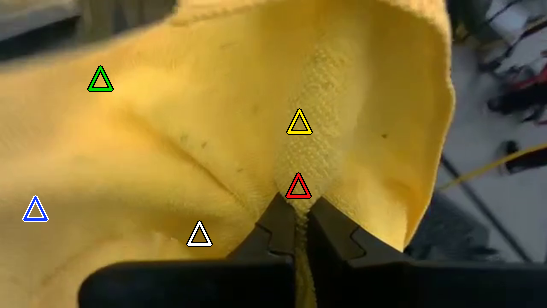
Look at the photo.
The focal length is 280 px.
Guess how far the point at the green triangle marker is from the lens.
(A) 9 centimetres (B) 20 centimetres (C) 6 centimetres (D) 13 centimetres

D

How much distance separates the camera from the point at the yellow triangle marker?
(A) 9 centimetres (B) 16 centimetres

A

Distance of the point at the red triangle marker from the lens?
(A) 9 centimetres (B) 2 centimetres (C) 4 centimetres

A

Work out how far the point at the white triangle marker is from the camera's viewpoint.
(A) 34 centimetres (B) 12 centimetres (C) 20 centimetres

B

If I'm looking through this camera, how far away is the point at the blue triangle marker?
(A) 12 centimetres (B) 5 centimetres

A

